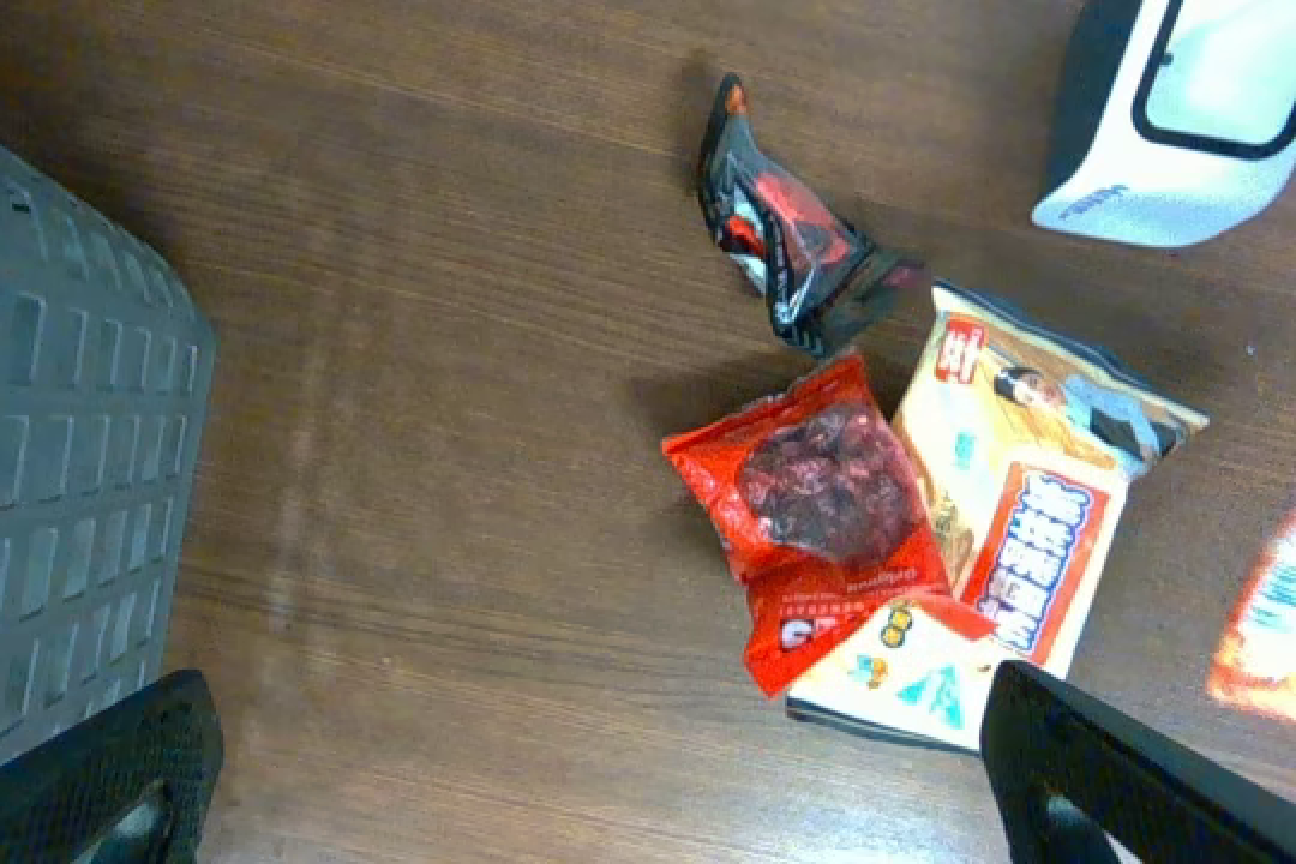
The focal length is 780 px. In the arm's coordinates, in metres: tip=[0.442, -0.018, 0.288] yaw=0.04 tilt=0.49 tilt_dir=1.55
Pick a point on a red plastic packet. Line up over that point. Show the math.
Red plastic packet: pixel (793, 469)
Going straight down, the gripper lands at: (582, 517)
Error right in the image ~ 0.096 m
Error up in the image ~ 0.026 m
Image right, in the arm's axes = (cos(yaw), sin(yaw)) = (cos(0.04), sin(0.04)) = (0.999, 0.040)
Image up, in the arm's axes = (-sin(yaw), cos(yaw)) = (-0.040, 0.999)
Move = error right * image right + error up * image up = 0.096 * (0.999, 0.040) + 0.026 * (-0.040, 0.999) = (0.095, 0.030) m
Goal = tip + move = (0.442, -0.018) + (0.095, 0.030) = (0.537, 0.012) m
Length of the move = sqrt(0.095**2 + 0.030**2) = 0.100 m
Lined up before moving (within 0.02 m)? 0.100 >= 0.02, so no
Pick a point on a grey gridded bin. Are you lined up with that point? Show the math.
Grey gridded bin: pixel (25, 339)
Going straight down, the gripper lands at: (582, 517)
Error right in the image ~ -0.162 m
Error up in the image ~ 0.063 m
Image right, in the arm's axes = (cos(yaw), sin(yaw)) = (cos(0.04), sin(0.04)) = (0.999, 0.040)
Image up, in the arm's axes = (-sin(yaw), cos(yaw)) = (-0.040, 0.999)
Move = error right * image right + error up * image up = -0.162 * (0.999, 0.040) + 0.063 * (-0.040, 0.999) = (-0.164, 0.056) m
Goal = tip + move = (0.442, -0.018) + (-0.164, 0.056) = (0.278, 0.038) m
Length of the move = sqrt((-0.164)**2 + 0.056**2) = 0.173 m
Lined up (within 0.02 m)? 0.173 >= 0.02, so no
